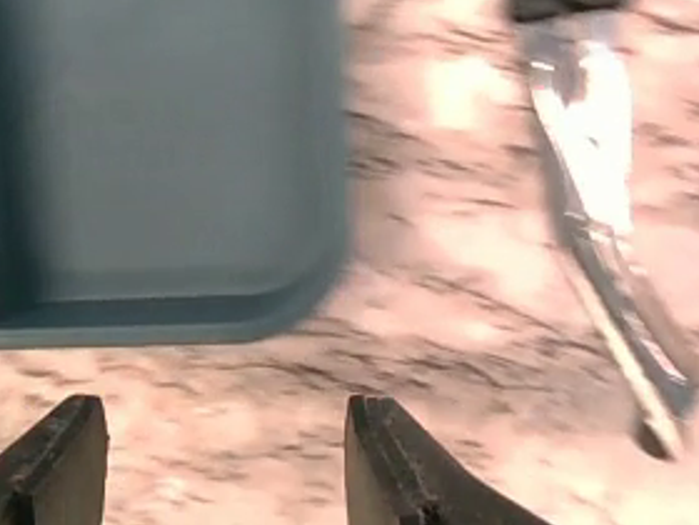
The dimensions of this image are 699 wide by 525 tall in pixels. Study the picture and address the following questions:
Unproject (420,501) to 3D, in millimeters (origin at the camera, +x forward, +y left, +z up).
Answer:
(100, -7, -24)

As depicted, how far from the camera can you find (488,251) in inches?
8.67

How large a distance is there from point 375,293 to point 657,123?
0.230 ft

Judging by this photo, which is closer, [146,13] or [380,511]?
[380,511]

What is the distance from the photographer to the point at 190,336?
0.205 m

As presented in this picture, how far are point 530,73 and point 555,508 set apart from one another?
9.7 cm

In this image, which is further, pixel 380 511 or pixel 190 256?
pixel 190 256

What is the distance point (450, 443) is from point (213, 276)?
6.6cm

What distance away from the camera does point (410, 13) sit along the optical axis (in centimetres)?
21.4

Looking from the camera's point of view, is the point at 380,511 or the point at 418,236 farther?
the point at 418,236

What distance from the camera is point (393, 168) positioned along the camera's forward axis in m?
0.218

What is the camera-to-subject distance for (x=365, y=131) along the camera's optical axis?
218 millimetres

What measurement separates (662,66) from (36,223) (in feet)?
0.466

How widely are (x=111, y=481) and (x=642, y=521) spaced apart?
12.4 cm

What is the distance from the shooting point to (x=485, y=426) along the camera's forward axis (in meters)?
0.225

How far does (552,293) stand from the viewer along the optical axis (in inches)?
8.69

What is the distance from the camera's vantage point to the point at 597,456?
225mm

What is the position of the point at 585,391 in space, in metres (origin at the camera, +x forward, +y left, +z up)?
(0.223, -0.052, -0.029)

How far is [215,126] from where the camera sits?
21.9 cm

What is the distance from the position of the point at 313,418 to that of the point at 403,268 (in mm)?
40

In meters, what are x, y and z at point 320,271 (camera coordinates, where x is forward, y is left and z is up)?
(0.207, 0.006, -0.002)
